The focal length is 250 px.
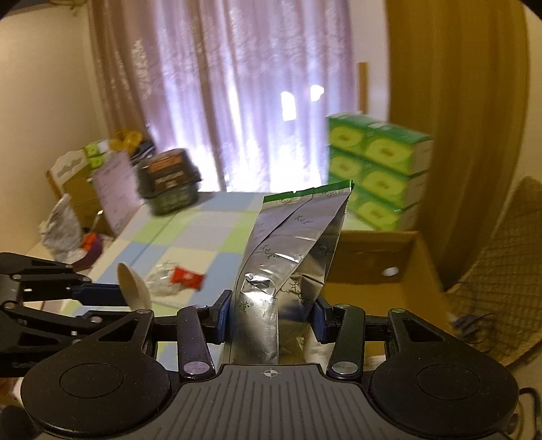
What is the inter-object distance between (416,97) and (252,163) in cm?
125.9

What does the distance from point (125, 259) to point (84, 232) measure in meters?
0.824

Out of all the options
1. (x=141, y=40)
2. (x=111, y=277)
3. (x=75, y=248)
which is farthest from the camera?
(x=141, y=40)

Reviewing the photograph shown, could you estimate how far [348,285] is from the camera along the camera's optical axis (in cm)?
47.4

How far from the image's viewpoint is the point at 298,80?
1.253 m

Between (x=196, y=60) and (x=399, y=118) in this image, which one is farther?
(x=196, y=60)

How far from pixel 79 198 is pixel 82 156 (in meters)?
0.442

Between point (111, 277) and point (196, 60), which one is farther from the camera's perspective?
point (196, 60)

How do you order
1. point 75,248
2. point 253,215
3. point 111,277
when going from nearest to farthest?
point 111,277, point 253,215, point 75,248

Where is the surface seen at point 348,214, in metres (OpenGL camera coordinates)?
(0.211, 0.054, -0.663)

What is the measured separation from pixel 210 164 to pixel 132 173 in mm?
532

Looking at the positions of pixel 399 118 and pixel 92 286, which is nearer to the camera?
pixel 92 286

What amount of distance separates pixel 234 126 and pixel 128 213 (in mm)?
857

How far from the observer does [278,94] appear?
134.0 centimetres

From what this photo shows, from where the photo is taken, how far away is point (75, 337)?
0.344ft

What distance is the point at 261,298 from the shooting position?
0.097 metres

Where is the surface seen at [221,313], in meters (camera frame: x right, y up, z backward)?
(-0.020, -0.033, -0.101)

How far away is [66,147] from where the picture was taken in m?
1.361

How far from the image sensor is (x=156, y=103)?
1442mm

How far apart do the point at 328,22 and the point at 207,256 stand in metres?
1.339

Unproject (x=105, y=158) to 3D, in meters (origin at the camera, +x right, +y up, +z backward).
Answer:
(-0.999, 0.460, -1.258)

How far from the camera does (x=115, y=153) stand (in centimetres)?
127.7

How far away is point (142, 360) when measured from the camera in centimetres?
5.5
